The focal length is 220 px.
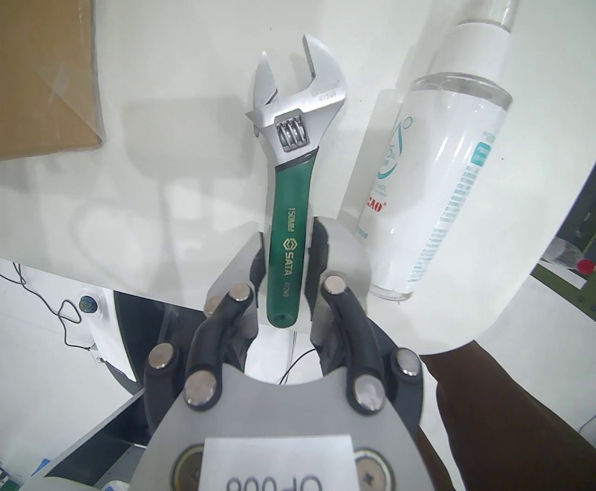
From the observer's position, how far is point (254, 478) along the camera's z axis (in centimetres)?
4.2

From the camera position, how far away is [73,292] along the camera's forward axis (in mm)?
1048

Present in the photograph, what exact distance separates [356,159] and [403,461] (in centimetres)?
11.6

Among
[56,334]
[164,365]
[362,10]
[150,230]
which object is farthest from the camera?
[56,334]

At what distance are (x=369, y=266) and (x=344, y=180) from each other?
0.051 metres

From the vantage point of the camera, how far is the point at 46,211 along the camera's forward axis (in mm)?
155

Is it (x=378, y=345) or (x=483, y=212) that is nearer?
(x=378, y=345)

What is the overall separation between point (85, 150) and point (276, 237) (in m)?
0.133

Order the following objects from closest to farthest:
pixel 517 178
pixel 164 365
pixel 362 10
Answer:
pixel 164 365 → pixel 362 10 → pixel 517 178

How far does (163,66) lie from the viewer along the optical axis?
0.113 metres

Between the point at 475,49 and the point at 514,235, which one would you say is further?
the point at 514,235

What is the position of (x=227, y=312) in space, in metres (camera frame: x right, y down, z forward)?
(-0.022, 0.027, 0.079)

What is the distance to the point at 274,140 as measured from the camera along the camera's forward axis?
0.099 meters

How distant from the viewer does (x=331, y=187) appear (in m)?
0.127

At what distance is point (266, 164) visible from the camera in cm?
12.8

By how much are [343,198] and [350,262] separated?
0.045 m

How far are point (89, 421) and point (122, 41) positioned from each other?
2.617 metres

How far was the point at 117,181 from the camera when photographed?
142 millimetres

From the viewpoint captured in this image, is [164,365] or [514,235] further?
[514,235]

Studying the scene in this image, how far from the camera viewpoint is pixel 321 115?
97 mm

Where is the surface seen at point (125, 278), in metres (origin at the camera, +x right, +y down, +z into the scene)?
(-0.127, 0.032, 0.172)

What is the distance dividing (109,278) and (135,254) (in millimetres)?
37

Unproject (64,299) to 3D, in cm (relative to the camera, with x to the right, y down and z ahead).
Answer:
(-113.9, 31.9, 107.7)
